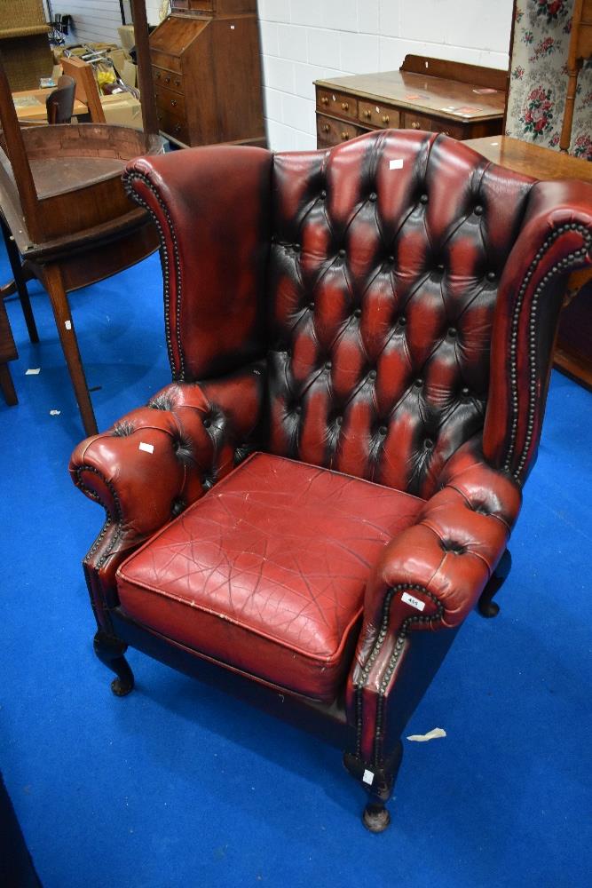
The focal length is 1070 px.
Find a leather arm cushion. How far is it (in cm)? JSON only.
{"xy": [430, 573], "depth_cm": 150.0}
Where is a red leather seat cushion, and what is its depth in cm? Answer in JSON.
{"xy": [269, 571], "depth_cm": 170.2}
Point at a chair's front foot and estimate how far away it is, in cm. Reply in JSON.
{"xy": [375, 785], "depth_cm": 167.1}
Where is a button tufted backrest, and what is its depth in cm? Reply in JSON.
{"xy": [385, 301], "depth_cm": 188.5}
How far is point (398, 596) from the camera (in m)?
1.526
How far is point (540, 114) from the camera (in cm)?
273.7
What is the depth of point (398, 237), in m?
1.848
